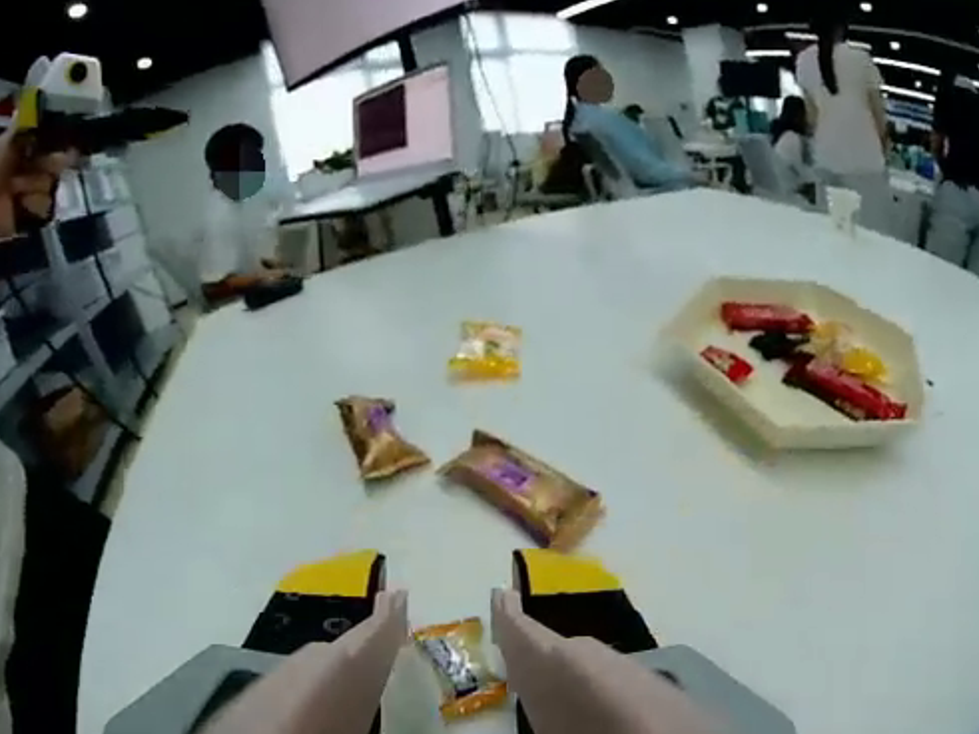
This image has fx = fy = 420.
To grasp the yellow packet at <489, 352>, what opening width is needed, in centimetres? Around 4.7 centimetres across.
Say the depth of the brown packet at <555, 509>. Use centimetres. Its depth is about 17.6 centimetres.
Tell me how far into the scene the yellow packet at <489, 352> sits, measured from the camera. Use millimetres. The yellow packet at <489, 352> sits about 313 millimetres away.
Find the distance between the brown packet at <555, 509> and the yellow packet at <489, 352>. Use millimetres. Roughly 155 millimetres in a straight line.
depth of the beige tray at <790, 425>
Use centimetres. 15.7 centimetres from the camera.
